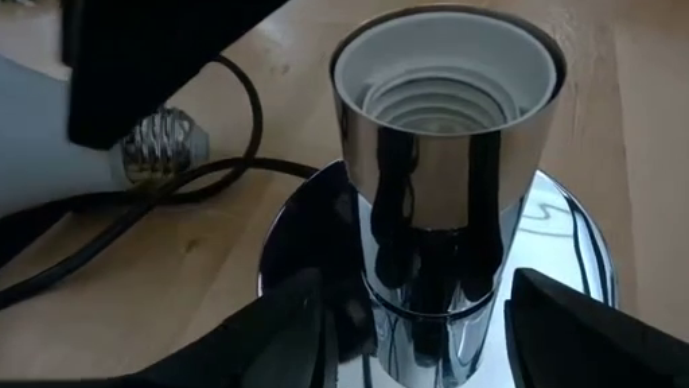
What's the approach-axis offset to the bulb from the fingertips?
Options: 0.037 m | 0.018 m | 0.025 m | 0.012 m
0.037 m
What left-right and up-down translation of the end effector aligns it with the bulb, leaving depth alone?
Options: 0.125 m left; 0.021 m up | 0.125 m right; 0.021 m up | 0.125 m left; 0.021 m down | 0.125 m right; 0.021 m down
0.125 m left; 0.021 m up
